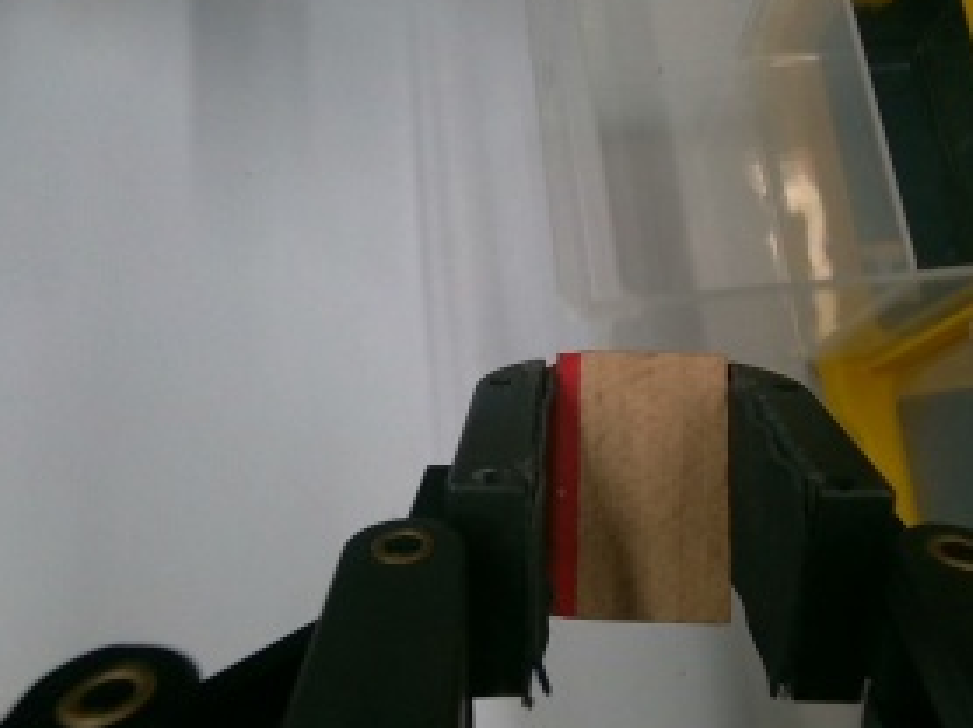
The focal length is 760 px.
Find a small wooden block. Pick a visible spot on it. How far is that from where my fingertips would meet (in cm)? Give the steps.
Where the fingertips would meet: pixel (619, 411), depth ≈ 11.2 cm
Small wooden block: pixel (638, 442), depth ≈ 8.2 cm
Forward = object depth - fingertip depth = 8.2 - 11.2 = -3.0 cm
Right of the fingertips ≈ 0.0 cm
Down from the fingertips ≈ 0.2 cm
Distance = √(forward² + right² + down²) = √((-3.0)² + 0.0² + 0.2²) = 3.0 cm
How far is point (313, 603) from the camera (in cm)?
23.9
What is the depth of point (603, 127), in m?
0.287
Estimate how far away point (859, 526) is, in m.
0.066
